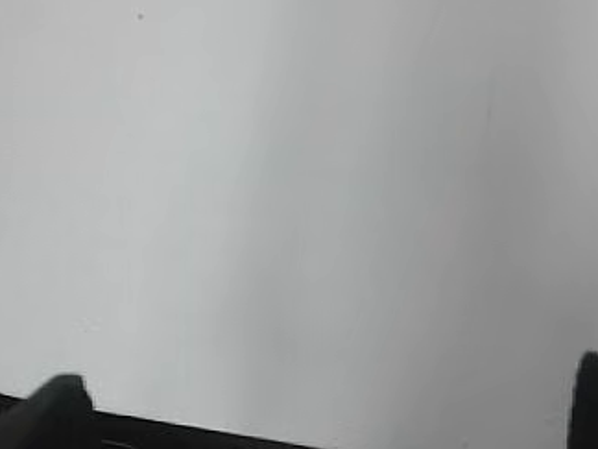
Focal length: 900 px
<question>Which is the more faraway one, the point at (185, 128) or the point at (56, 403)?</question>
<answer>The point at (185, 128)</answer>
<question>What distance is there between the point at (340, 163) and the point at (185, 128)? A rough figure will do.</question>
<answer>0.05 m</answer>
<question>Say the depth of the point at (589, 98). A rough figure will do.</question>
<answer>0.28 m</answer>
<question>The point at (146, 242) is less than 0.21 m from camera, true? Answer yes or no.</question>
<answer>No</answer>
<question>How far into the scene is the point at (96, 185), counting from the camera? A rough figure will do.</question>
<answer>0.28 m</answer>
<question>i need the depth for the point at (340, 163)
A rough figure will do.</question>
<answer>0.28 m</answer>
